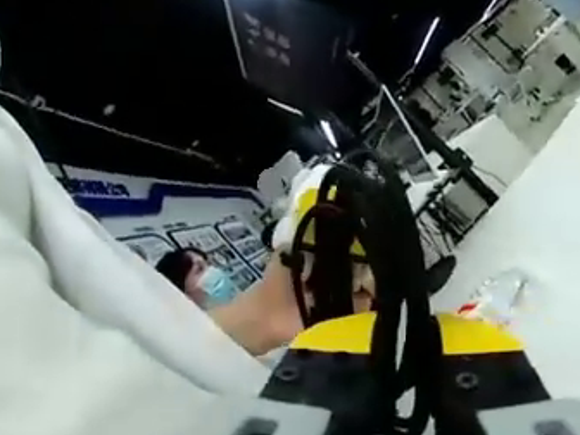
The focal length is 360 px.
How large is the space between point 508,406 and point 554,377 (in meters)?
0.290

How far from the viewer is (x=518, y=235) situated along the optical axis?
0.538 metres

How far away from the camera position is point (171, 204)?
3.764m

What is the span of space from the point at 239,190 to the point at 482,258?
5.124 metres

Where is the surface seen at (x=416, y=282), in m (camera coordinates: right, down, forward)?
(0.037, 0.020, 0.104)

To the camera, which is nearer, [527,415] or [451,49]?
[527,415]

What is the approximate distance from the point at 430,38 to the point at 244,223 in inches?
149.69

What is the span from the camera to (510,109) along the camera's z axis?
416.7 cm

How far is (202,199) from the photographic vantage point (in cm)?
442.6

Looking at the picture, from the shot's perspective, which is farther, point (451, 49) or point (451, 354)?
point (451, 49)

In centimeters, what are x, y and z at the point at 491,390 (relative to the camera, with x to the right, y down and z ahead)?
(4.1, 4.2, 6.7)

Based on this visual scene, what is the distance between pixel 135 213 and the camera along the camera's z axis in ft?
10.240

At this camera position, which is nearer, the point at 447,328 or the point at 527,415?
the point at 527,415

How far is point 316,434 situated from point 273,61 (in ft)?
3.502

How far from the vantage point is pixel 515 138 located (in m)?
1.949

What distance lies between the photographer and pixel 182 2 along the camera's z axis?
2347 millimetres

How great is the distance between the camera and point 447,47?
451.5cm

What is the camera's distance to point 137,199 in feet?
10.870

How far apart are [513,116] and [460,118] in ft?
2.578

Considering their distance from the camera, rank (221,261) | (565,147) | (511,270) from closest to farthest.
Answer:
(511,270)
(565,147)
(221,261)

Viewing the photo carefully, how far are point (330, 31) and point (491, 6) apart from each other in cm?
526.7

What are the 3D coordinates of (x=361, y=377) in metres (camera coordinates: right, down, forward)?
(0.014, 0.039, 0.080)

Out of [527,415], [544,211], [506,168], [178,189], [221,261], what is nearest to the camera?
[527,415]
